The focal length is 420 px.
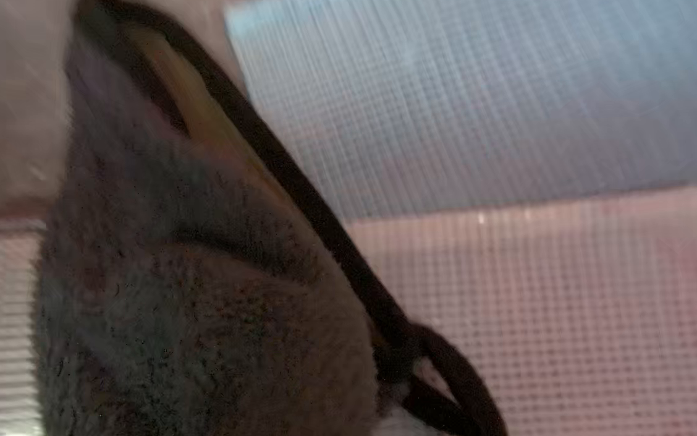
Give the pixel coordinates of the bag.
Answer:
[589,384]

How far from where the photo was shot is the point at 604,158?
145 mm

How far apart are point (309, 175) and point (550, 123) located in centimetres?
7.7

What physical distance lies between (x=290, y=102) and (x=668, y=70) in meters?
0.121

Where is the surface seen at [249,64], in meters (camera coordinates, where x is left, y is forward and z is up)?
(0.033, 0.139, 0.046)

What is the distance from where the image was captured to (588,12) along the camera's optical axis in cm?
16.1

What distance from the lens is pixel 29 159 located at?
118mm

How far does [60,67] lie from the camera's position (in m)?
0.128

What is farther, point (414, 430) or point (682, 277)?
point (682, 277)

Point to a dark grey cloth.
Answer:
[191,350]

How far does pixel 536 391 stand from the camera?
0.122 m

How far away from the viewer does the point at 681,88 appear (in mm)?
157

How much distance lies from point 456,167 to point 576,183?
0.036 meters

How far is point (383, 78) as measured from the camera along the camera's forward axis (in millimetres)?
144

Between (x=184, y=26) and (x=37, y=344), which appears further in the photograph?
(x=184, y=26)

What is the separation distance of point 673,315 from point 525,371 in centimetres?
4.6

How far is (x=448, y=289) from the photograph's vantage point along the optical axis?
126 mm

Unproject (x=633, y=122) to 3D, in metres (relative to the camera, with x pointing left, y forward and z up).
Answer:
(-0.086, 0.151, 0.026)

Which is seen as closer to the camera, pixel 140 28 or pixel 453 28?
pixel 140 28
